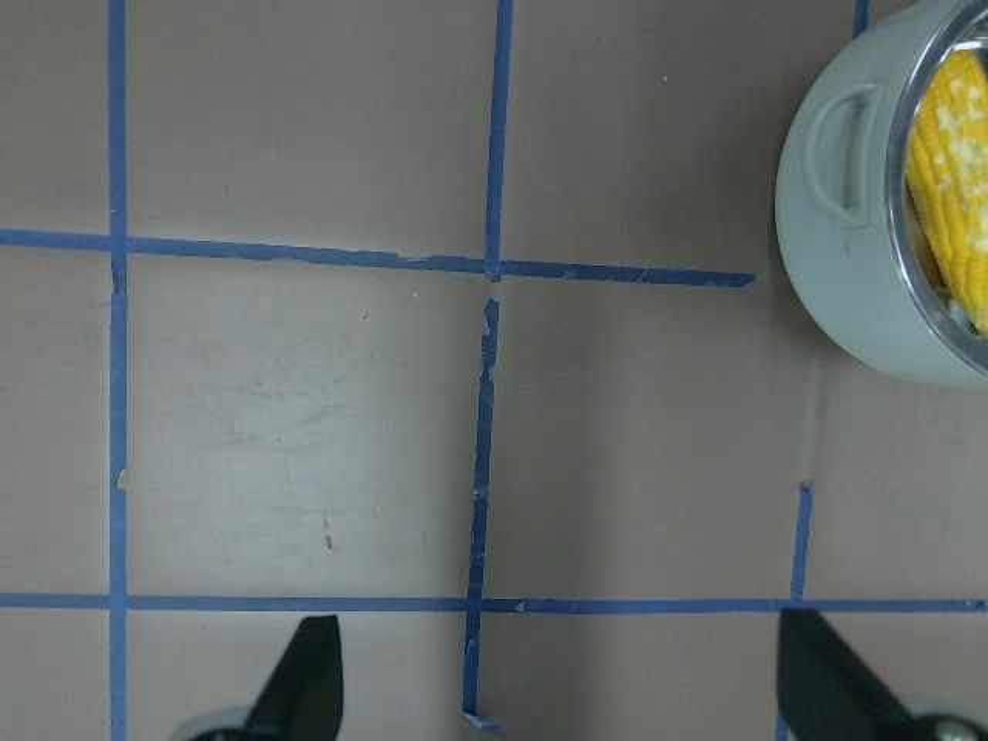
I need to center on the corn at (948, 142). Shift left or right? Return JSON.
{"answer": "right"}
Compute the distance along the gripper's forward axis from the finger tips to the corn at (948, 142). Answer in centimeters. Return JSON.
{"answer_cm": 26.7}
